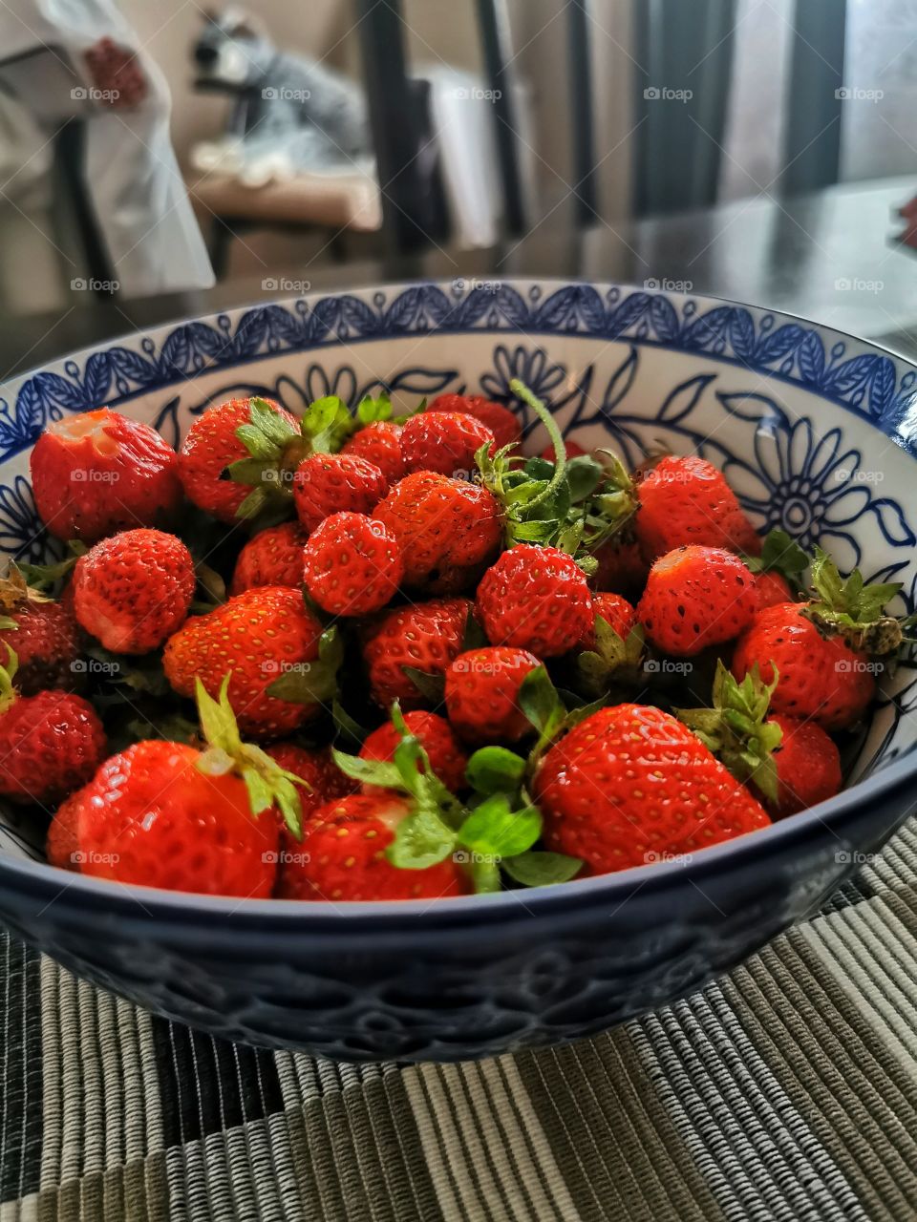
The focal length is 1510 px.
Q: What is the longest measurement of the red strawberry at column 637, row 792? Reply in plain English.
A: I make the red strawberry at column 637, row 792 about 1.6 inches.
Q: What is the depth value of the strawberry at column 186, row 811? Reply in plain English.
A: Looks like 10.3 inches.
Q: Is the strawberry at column 186, row 811's width bigger than 2 inches? True or false?
A: False
